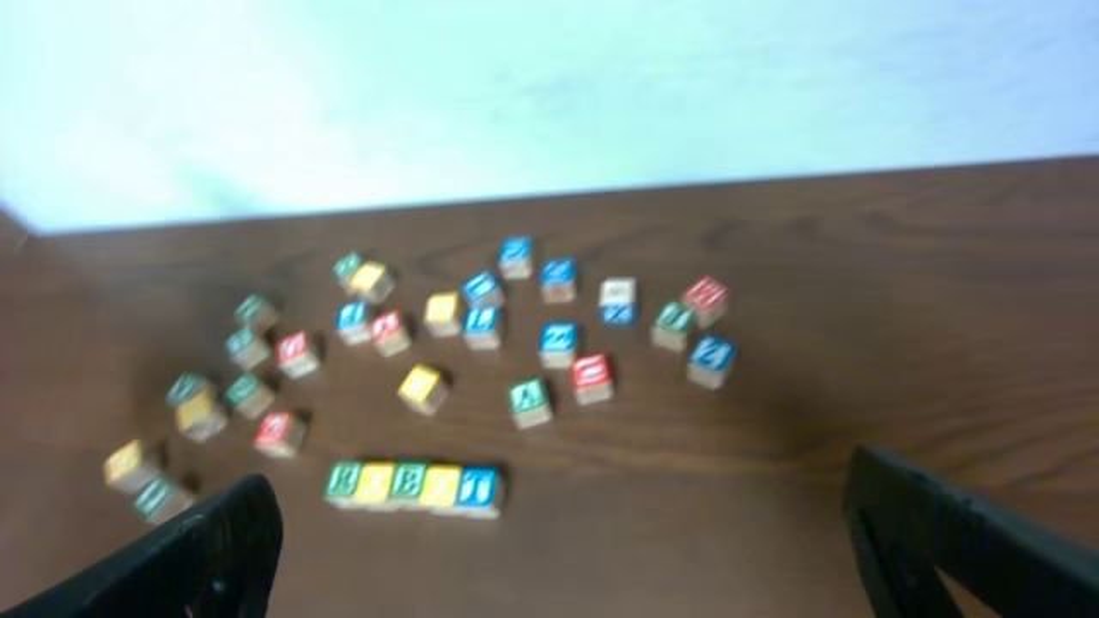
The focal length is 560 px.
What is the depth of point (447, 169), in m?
0.688
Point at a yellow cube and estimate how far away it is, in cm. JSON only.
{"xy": [440, 316], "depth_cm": 57.1}
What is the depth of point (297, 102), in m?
0.635
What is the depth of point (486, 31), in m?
0.541
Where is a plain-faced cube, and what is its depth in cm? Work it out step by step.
Position in the image: (421, 392)
Opposite edges: (412, 407), (436, 371)
Apparent size = sqrt((436 - 412)^2 + (407 - 371)^2) = 43 px
Actual size: about 3.9 cm
Distance from the camera = focal length * actual size / apparent size = 560 * 3.9 / 43 = 50.8 cm
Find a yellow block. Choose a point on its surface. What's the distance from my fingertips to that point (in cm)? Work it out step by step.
Where the fingertips would meet: pixel (543, 510), depth: about 9.5 cm
Yellow block: pixel (443, 474), depth: about 46.6 cm
Ahead = object depth - fingertip depth = 46.6 - 9.5 = 37.1 cm
Right of the fingertips: about -8.4 cm
Down from the fingertips: about 10.6 cm
Total distance = sqrt(ahead^2 + right^2 + down^2) = sqrt(37.1^2 + (-8.4)^2 + 10.6^2) = 39.5 cm
